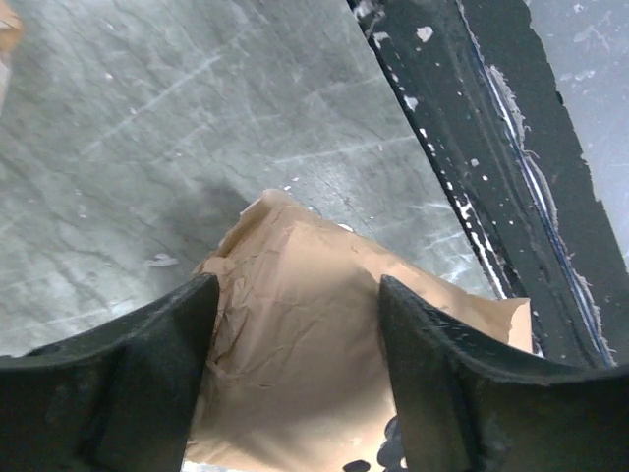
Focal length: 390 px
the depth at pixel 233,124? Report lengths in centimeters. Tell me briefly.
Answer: Somewhere near 20.1 centimeters.
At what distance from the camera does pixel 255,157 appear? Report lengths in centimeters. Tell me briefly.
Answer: It's roughly 20.7 centimeters from the lens.
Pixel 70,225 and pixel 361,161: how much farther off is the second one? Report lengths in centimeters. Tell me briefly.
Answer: Pixel 361,161 sits 4.8 centimeters further back.
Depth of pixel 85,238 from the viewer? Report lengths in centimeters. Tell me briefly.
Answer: 18.4 centimeters.
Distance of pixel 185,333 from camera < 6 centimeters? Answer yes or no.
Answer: No.
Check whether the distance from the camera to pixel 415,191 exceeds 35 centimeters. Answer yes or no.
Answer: No.
